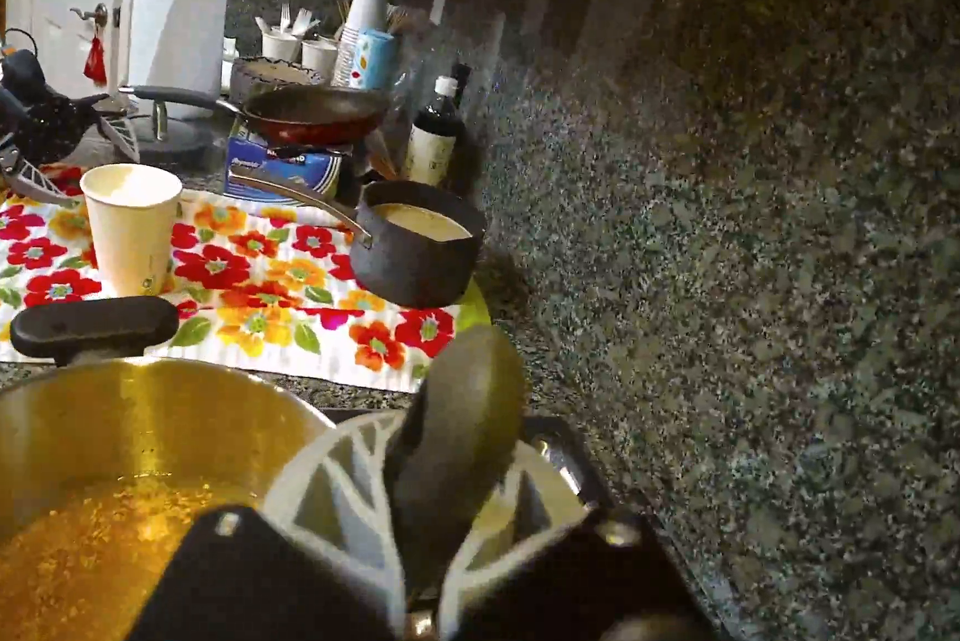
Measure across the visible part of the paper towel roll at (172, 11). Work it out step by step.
Actual size: about 15.1 cm
Edges: (131, 8), (224, 15)
Size in the image = sqrt((224 - 131)^2 + (15 - 8)^2) = 93 px
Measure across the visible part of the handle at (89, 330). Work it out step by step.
Actual size: about 8.3 cm
Edges: (11, 340), (179, 320)
Size in the image = sqrt((179 - 11)^2 + (340 - 320)^2) = 169 px
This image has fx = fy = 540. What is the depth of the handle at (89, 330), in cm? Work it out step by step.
Depth = focal length * actual size / size in the image = 540 * 8.3 / 169 = 26.5 cm
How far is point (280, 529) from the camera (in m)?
0.079
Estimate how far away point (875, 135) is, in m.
0.287
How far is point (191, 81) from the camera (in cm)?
86.3
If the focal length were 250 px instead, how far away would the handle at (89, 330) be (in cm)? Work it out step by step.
Depth = focal length * actual size / size in the image = 250 * 8.3 / 169 = 12.3 cm
